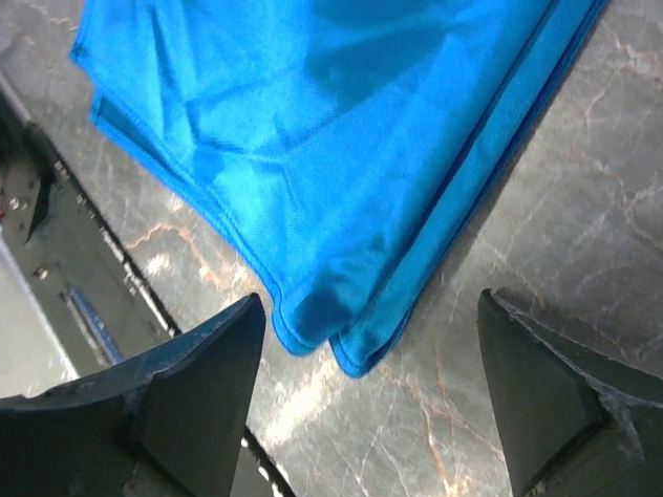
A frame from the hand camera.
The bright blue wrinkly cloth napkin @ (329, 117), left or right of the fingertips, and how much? left 1.5 centimetres
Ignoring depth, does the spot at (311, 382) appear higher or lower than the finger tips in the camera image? lower
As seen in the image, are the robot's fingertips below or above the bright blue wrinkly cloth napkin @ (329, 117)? below
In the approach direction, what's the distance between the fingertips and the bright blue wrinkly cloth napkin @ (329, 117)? roughly 6.5 centimetres
